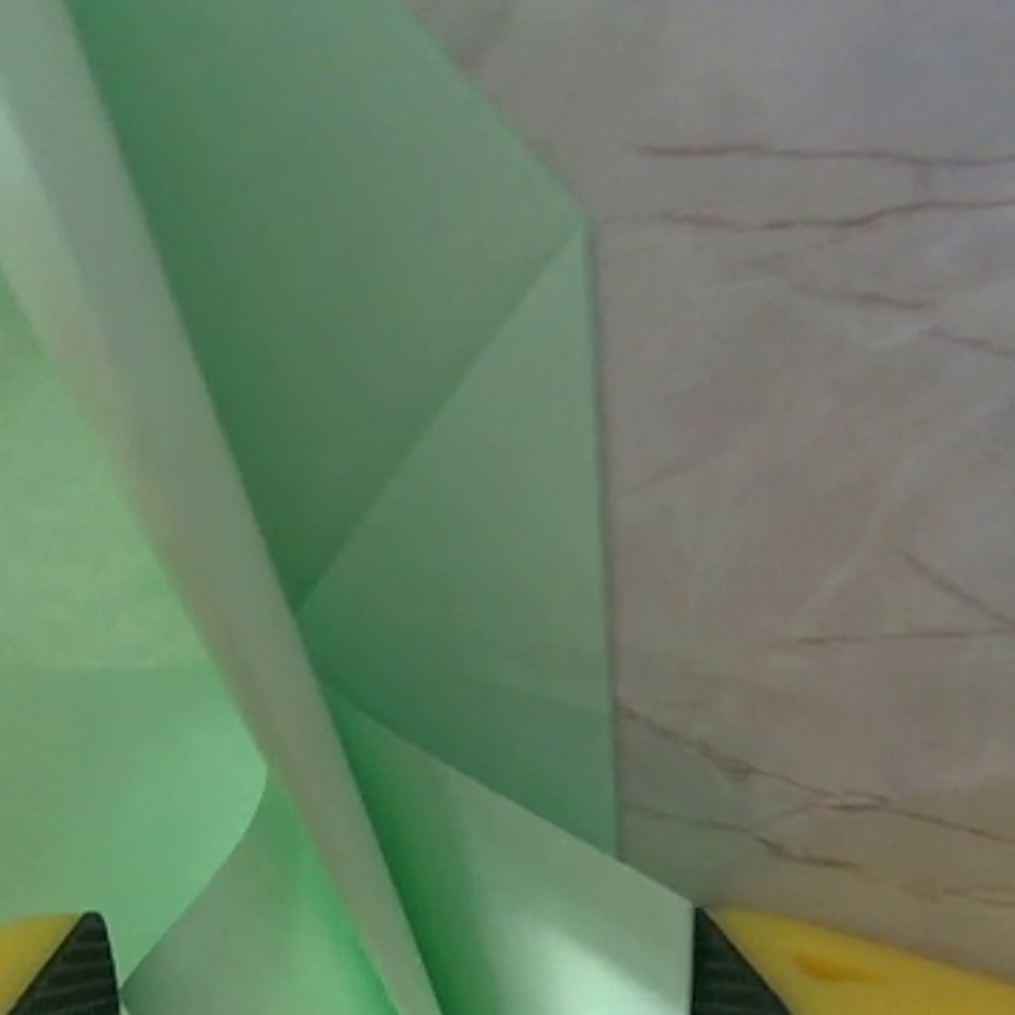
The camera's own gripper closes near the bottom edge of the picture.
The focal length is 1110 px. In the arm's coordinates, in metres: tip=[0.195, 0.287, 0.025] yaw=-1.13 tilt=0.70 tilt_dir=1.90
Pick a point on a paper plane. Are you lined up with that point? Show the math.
Paper plane: at (275, 292)
Going straight down, the gripper lands at: (452, 915)
Error right in the image ≈ -0.024 m
Error up in the image ≈ 0.051 m
Image right, in the arm's axes = (cos(yaw), sin(yaw)) = (cos(-1.13), sin(-1.13)) = (0.427, -0.904)
Image up, in the arm's axes = (-sin(yaw), cos(yaw)) = (0.904, 0.427)
Move = error right · image right + error up · image up = -0.024 · (0.427, -0.904) + 0.051 · (0.904, 0.427) = (0.036, 0.043) m
Target = tip + move = (0.195, 0.287) + (0.036, 0.043) = (0.231, 0.330) m
Length of the move = √(0.036² + 0.043²) = 0.056 m
Lined up (within 0.02 m)? 0.056 ≥ 0.02, so no
